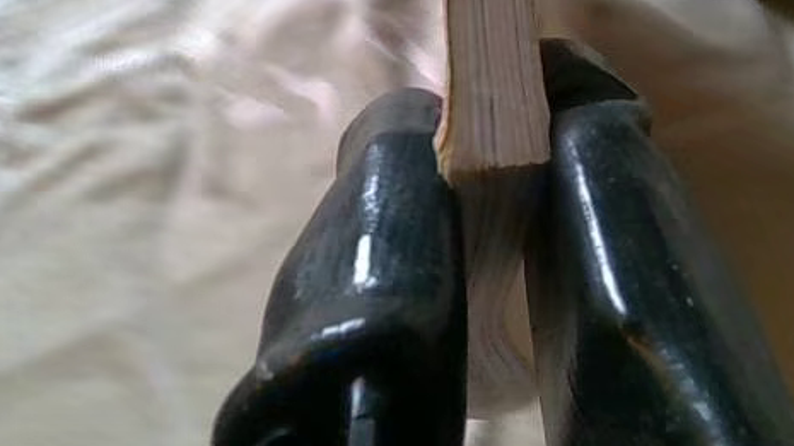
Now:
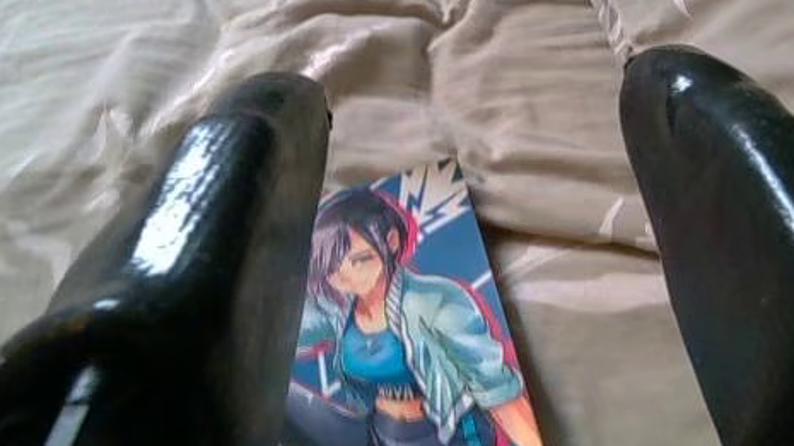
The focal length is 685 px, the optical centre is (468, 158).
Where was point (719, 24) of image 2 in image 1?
out of view
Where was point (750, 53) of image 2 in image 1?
out of view
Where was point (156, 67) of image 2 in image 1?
out of view
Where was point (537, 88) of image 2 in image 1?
out of view
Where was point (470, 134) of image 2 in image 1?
out of view
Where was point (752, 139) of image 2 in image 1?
on the gripper
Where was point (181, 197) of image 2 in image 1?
moved
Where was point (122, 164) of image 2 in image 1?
out of view
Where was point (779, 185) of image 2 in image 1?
on the gripper
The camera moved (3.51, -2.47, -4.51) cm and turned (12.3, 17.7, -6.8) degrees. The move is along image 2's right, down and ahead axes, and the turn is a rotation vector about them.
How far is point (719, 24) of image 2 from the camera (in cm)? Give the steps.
In image 1: out of view, so can't triangulate
Depth ≈ 28.9 cm
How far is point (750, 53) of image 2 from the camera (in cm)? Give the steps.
In image 1: out of view, so can't triangulate
Depth ≈ 27.0 cm
